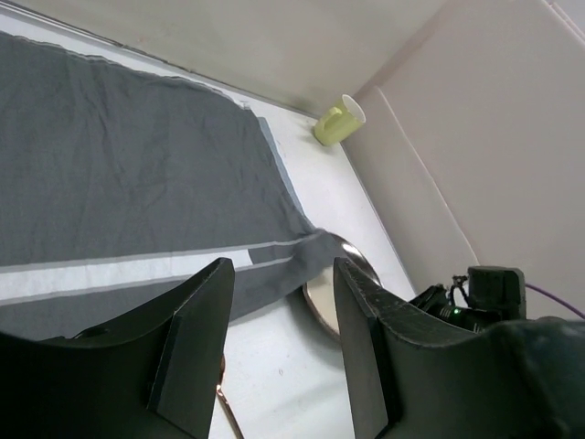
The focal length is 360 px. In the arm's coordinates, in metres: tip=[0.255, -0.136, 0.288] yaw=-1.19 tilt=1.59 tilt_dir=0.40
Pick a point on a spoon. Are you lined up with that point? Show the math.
Spoon: at (230, 418)
Spot straight below the gripper: (84, 402)
Error right in the image ≈ 0.155 m
Error up in the image ≈ 0.009 m (measured in the arm's xy plane; from this camera angle, the point appears below the landing spot)
Image right, in the arm's axes = (cos(yaw), sin(yaw)) = (cos(-1.19), sin(-1.19)) = (0.372, -0.928)
Image up, in the arm's axes = (-sin(yaw), cos(yaw)) = (0.928, 0.372)
Move = error right × image right + error up × image up = 0.155 × (0.372, -0.928) + 0.009 × (0.928, 0.372) = (0.066, -0.140) m
New position = tip + move = (0.255, -0.136) + (0.066, -0.140) = (0.321, -0.276) m
Length of the move = √(0.066² + (-0.140)²) = 0.155 m
Lined up (within 0.02 m)? 0.155 ≥ 0.02, so no
